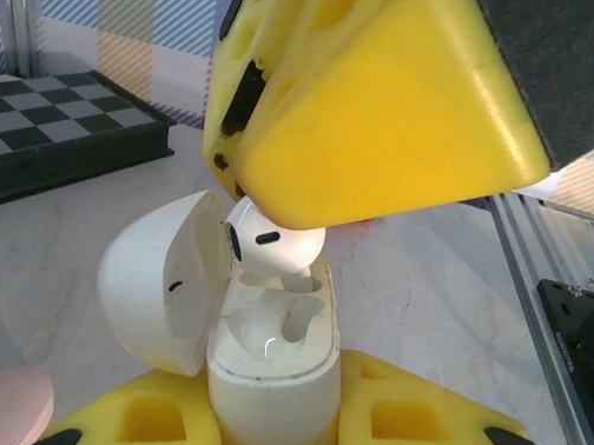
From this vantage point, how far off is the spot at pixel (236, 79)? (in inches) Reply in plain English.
The spot at pixel (236, 79) lies at roughly 3.2 in from the camera.
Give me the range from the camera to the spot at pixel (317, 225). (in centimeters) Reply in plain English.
The depth of the spot at pixel (317, 225) is 7.0 cm.
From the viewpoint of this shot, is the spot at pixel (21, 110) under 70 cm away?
yes
